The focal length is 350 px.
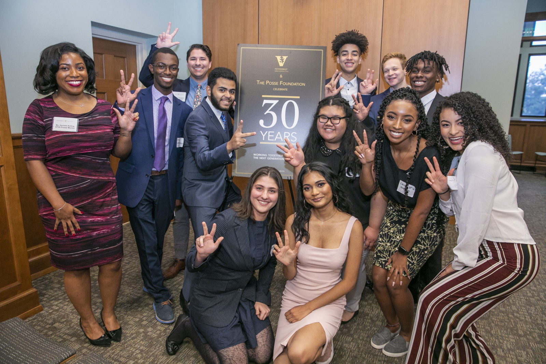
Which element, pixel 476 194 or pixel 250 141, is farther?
pixel 250 141

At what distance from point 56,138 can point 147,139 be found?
0.58 m

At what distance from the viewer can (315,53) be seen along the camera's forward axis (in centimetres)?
266

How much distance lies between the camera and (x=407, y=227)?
79.2 inches

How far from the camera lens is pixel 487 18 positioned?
15.0ft

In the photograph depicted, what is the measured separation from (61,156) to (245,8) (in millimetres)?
3416

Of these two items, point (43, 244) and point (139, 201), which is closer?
point (139, 201)

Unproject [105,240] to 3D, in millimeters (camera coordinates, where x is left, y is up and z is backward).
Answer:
(1036, -362, -2178)

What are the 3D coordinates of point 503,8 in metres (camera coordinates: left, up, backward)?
(-2.95, 2.22, -4.49)

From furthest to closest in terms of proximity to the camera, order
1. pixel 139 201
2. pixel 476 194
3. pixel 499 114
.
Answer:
pixel 499 114
pixel 139 201
pixel 476 194

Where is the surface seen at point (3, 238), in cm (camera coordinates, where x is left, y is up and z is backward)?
(187, -39, -243)

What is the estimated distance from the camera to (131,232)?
4.25m

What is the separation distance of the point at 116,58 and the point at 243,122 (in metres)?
2.78

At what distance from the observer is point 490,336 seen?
239 cm

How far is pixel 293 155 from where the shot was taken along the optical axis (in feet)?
7.44

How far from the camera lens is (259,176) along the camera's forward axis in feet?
6.74

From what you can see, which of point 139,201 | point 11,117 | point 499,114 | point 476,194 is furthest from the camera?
point 499,114

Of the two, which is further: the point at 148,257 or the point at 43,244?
the point at 43,244

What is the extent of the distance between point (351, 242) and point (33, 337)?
155 centimetres

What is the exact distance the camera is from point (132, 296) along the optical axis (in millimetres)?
2850

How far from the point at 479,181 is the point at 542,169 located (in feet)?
27.5

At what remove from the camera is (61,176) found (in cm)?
204

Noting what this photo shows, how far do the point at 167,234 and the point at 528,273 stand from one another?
3564 millimetres
